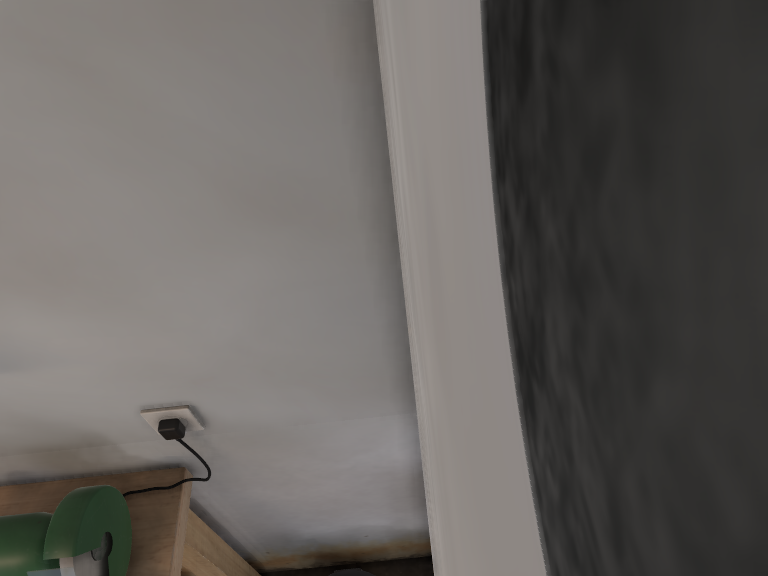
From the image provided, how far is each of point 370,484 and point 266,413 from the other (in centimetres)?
41.7

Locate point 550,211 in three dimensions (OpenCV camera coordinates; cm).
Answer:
(11.0, -5.0, 39.7)

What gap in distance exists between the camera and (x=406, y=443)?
3.937 ft

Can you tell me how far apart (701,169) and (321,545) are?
1720 millimetres

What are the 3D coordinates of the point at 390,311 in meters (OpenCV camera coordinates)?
(0.009, 0.033, 0.845)

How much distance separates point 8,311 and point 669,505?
0.810 metres

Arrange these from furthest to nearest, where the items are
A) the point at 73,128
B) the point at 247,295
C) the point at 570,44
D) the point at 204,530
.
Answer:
the point at 204,530
the point at 247,295
the point at 73,128
the point at 570,44

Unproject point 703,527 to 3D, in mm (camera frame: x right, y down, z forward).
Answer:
(121, 90, 227)

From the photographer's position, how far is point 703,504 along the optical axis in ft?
0.739

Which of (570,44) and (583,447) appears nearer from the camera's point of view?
(570,44)

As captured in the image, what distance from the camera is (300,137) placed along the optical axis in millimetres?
601

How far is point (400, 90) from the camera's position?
92 millimetres

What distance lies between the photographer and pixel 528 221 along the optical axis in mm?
465

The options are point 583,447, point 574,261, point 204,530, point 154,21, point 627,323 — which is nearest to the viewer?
point 627,323

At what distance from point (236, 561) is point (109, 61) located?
4.537ft

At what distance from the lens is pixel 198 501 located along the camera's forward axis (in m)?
1.371

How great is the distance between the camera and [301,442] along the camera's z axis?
116.2 cm

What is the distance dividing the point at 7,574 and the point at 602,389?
39.85 inches

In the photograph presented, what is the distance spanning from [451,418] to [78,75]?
58.6cm

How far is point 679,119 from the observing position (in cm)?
21.1

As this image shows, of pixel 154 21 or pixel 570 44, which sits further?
pixel 154 21

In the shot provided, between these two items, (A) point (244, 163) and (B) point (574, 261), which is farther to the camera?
(A) point (244, 163)

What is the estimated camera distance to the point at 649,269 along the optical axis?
250mm
